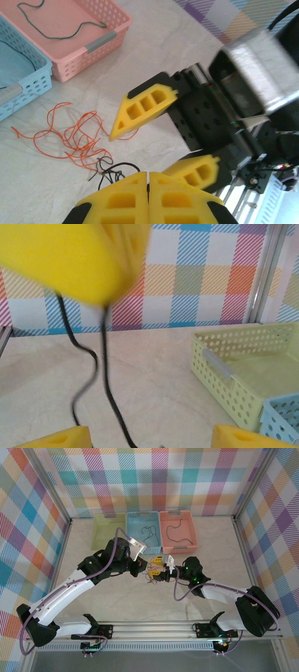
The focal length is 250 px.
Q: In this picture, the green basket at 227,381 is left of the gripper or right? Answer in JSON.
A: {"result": "right"}
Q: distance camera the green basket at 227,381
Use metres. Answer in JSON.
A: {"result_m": 0.393}
